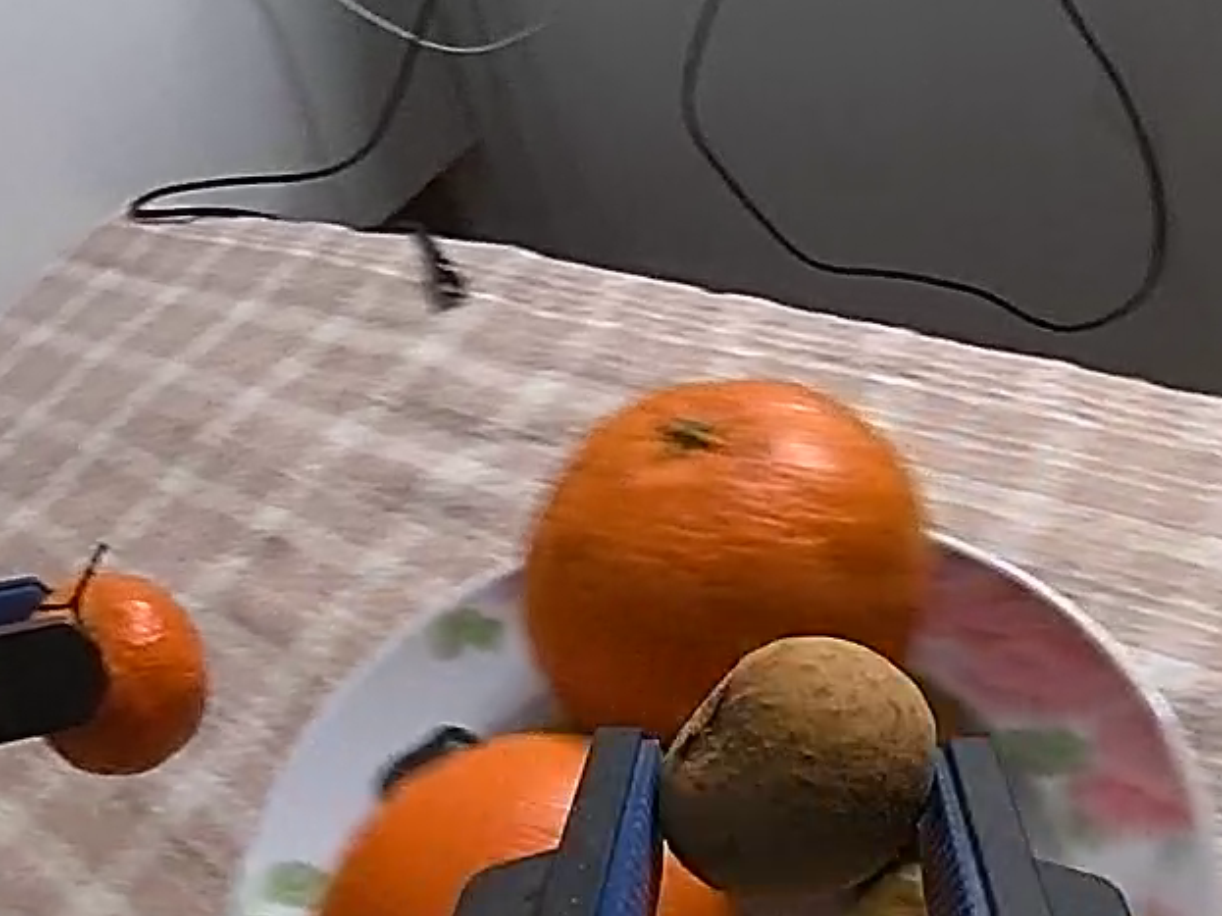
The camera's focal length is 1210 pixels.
Query: Robot gripper fingers open to 6 cm: is the kiwi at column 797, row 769 too wide to fit between them? True or false?
Result: False.
Query: The camera is staying still. Which way should the kiwi move so it's centred from side to side in the photo?
Result: Left.
